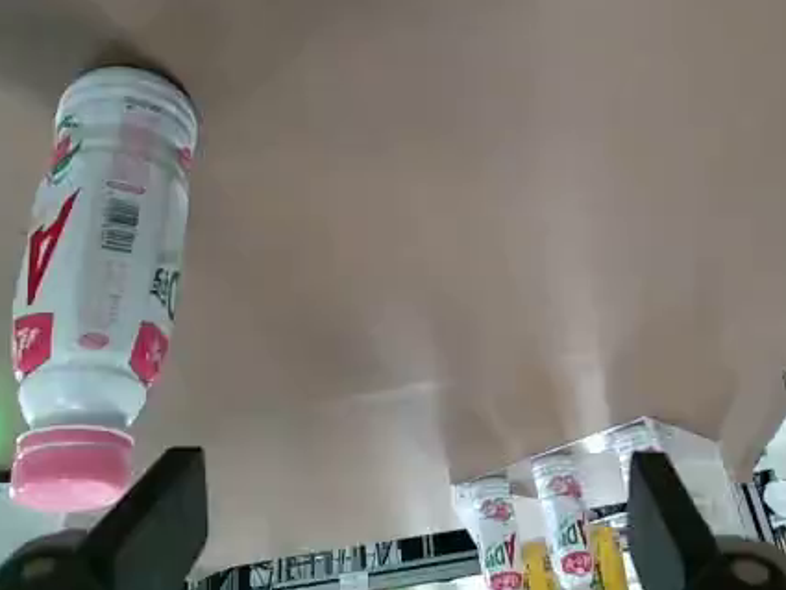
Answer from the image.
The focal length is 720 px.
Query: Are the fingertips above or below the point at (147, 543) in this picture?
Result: Above.
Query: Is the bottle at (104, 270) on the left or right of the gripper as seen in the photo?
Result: Left.
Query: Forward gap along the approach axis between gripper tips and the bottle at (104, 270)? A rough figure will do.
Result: About 5 in.
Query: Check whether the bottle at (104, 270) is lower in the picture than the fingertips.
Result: No.
